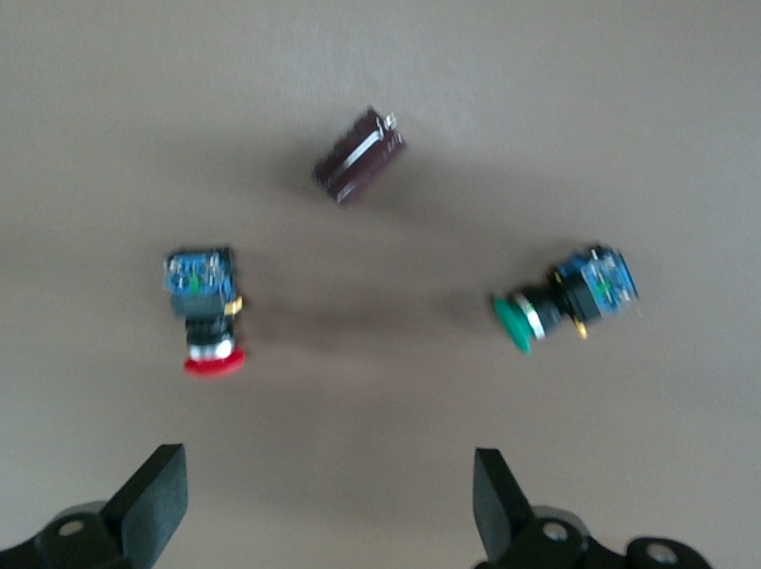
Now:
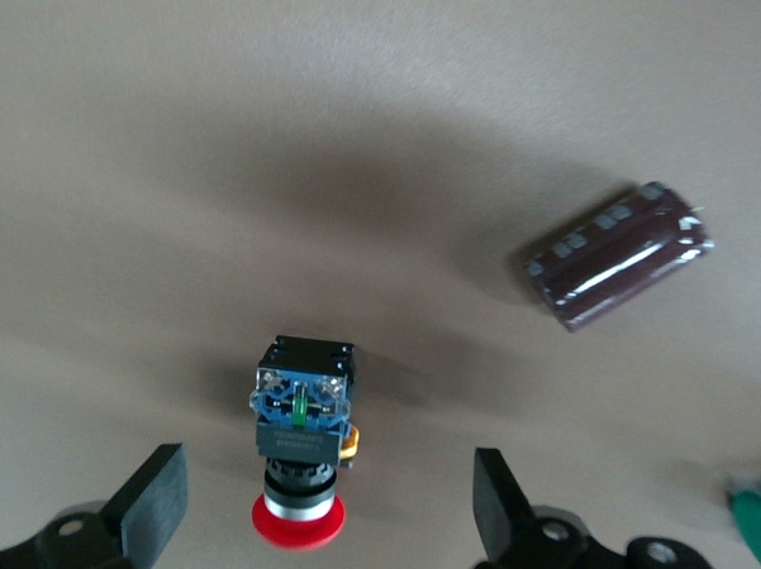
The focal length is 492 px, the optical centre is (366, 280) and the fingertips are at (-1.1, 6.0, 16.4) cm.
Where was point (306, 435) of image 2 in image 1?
[200, 297]
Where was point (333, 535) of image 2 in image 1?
[235, 365]
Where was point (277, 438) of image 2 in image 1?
[184, 303]
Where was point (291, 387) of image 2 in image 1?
[186, 268]
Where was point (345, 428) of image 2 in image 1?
[222, 288]
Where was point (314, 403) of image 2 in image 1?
[202, 277]
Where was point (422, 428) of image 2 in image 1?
[285, 291]
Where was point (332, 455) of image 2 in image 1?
[219, 308]
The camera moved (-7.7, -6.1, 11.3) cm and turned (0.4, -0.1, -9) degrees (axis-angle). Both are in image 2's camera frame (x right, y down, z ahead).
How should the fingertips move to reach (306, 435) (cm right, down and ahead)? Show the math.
Same point in image 1: (200, 297)
Lens distortion: small
Corrected for the turn = (200, 297) rotated by (-0.4, 0.1, 9) degrees = (200, 274)
Parallax in y = 274 - 435 = -161 px
Pixels from centre = 274 - 280 = -6 px
Depth = (focal length × move down - pixels from centre × move ahead) / parallax = (492 × (-6.1) - (-6) × 11.3) / (-161) = (-3001.2 - (-67.8)) / (-161) = -2933.4 / (-161) = 18.2 cm
Right of the camera = (x - centre x) × depth / focal length = (306 - 366) × 18.2 / 492 = -2.2 cm
Down from the camera = (y - centre y) × depth / focal length = (435 - 280) × 18.2 / 492 = 5.7 cm
Offset = (right, down, depth) - fingertips = (-2.2, 5.7, 18.2) - (-1.1, 6.0, 16.4) = (-1.1, -0.3, 1.8) cm
If I closed now, would that point be between the fingertips? no
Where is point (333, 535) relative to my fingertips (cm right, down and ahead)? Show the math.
Same point in image 1: (235, 365)
Lens distortion: small
Corrected for the turn = (235, 365) rotated by (-0.4, 0.1, 9) degrees = (224, 347)
Parallax in y = 347 - 535 = -188 px
Pixels from centre = 347 - 280 = 67 px
Depth = (focal length × move down - pixels from centre × move ahead) / parallax = (492 × (-6.1) - 67 × 11.3) / (-188) = (-3001.2 - 757.1) / (-188) = -3758.3 / (-188) = 20.0 cm
Right of the camera = (x - centre x) × depth / focal length = (333 - 366) × 20.0 / 492 = -1.3 cm
Down from the camera = (y - centre y) × depth / focal length = (535 - 280) × 20.0 / 492 = 10.4 cm
Offset = (right, down, depth) - fingertips = (-1.3, 10.4, 20.0) - (-1.1, 6.0, 16.4) = (-0.2, 4.4, 3.6) cm
If I closed now, would that point be between the fingertips? no
